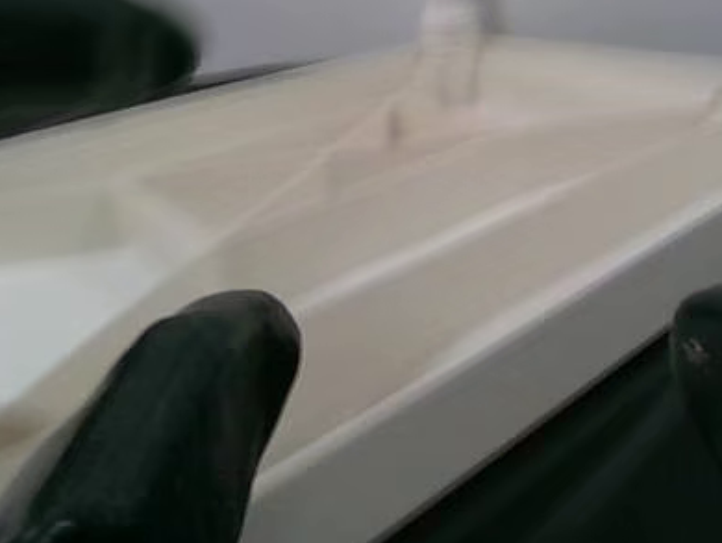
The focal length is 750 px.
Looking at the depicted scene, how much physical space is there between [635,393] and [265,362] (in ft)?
0.481

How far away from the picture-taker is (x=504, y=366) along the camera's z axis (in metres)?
0.182

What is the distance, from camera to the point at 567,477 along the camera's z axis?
181 mm

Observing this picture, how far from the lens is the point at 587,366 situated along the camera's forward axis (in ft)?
0.664

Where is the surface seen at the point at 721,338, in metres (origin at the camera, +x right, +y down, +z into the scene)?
(0.043, 0.008, 0.086)

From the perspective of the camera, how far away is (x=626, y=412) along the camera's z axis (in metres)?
0.199

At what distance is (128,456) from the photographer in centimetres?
6.3

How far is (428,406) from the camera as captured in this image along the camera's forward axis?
16.9 centimetres

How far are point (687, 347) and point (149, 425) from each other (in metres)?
0.067

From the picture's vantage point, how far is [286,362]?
0.100 m

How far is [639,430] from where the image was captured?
191 mm

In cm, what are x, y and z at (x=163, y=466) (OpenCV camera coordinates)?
(-1.6, 1.6, 6.4)

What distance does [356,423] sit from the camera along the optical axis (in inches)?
6.28

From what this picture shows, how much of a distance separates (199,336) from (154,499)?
22 millimetres

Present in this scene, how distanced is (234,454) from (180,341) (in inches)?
0.50

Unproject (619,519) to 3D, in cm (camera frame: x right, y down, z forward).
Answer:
(5.8, 5.6, 16.6)
